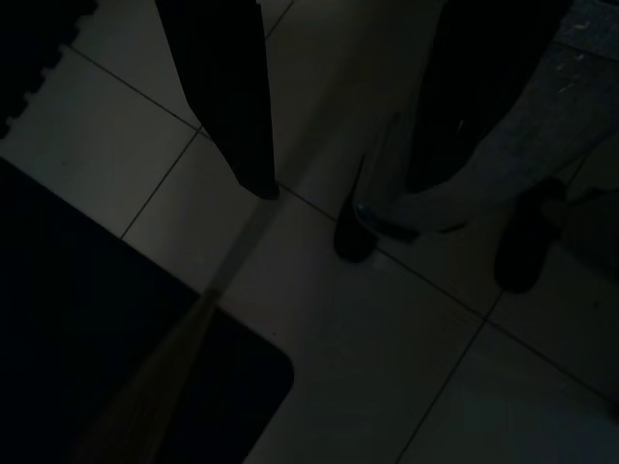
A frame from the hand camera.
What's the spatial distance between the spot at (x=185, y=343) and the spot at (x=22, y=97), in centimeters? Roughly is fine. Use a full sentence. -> The straight-line distance between the spot at (x=185, y=343) and the spot at (x=22, y=97) is 63 centimetres.
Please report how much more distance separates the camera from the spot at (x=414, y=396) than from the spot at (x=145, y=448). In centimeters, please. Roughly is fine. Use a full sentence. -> The depth of the spot at (x=414, y=396) exceeds that of the spot at (x=145, y=448) by 35 centimetres.
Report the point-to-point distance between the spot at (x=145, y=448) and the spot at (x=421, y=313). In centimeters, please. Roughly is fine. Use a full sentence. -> The direct distance between the spot at (x=145, y=448) and the spot at (x=421, y=313) works out to 46 centimetres.
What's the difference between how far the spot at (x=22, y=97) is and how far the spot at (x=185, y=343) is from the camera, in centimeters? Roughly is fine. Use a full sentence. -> Measured from the camera, the spot at (x=22, y=97) sits behind the spot at (x=185, y=343) by 30 centimetres.
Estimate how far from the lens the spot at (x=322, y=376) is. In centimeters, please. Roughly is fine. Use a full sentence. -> The range from the camera to the spot at (x=322, y=376) is 62 centimetres.
